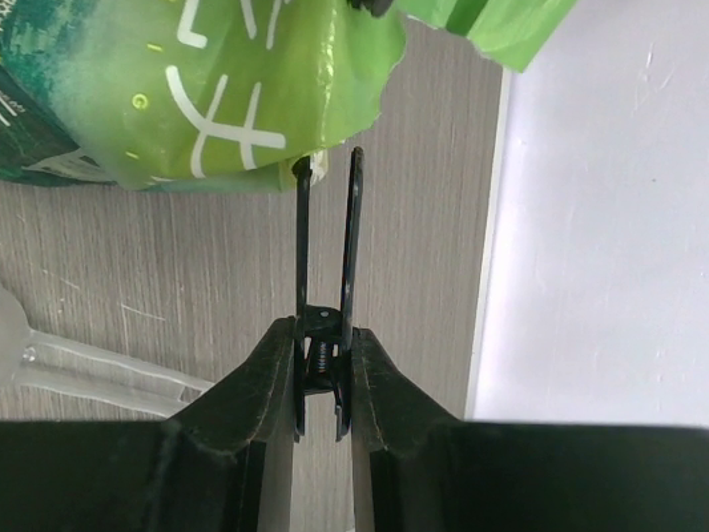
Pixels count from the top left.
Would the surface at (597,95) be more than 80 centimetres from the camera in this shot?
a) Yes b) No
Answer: b
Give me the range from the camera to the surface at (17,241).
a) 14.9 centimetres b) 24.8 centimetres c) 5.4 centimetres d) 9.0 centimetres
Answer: b
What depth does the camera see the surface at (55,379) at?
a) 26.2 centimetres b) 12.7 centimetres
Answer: a
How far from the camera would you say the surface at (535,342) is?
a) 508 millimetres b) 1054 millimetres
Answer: a
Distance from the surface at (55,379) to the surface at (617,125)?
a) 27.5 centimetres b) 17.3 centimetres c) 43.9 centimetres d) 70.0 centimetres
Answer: c
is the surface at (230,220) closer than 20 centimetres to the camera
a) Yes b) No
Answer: b
